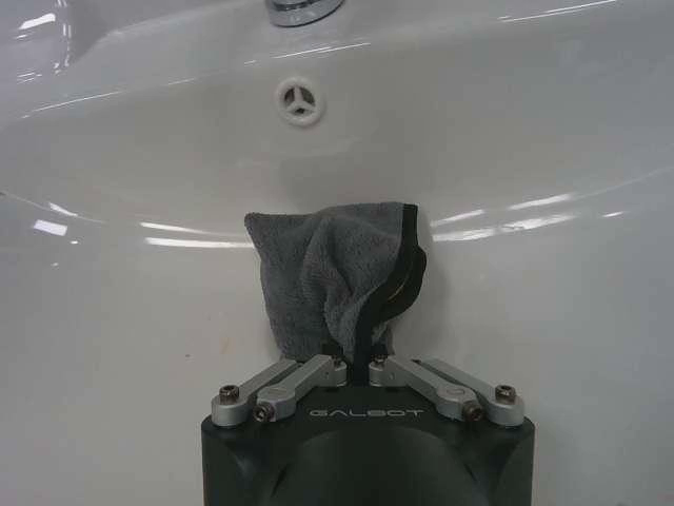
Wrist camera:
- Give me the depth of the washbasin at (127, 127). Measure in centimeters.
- ~25 cm
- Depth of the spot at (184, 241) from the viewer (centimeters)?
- ~28 cm
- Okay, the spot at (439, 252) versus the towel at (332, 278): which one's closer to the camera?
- the towel at (332, 278)
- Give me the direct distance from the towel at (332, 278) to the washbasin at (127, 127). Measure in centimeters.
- ~17 cm
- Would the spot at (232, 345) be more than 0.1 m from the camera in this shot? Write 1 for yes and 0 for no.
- 1
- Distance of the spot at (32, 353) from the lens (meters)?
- ~0.28 m
